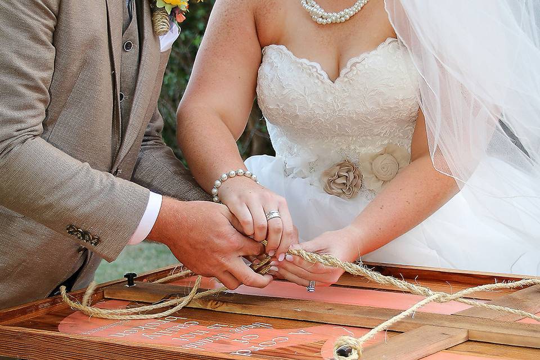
How long is the pearl bracelet at its longest point? Report lengths in meters.
=> 0.07 metres
Next, the distance between the fabric rosette near 383,166 and the pearl bracelet near 228,176. Report lengths in meters.
=> 0.31 metres
how long the fabric rosette near 383,166 is? Report lengths in meters.
=> 0.09 metres
From this vantage point, how far off is the pearl bracelet? Report lengths in meters.
=> 1.62 metres
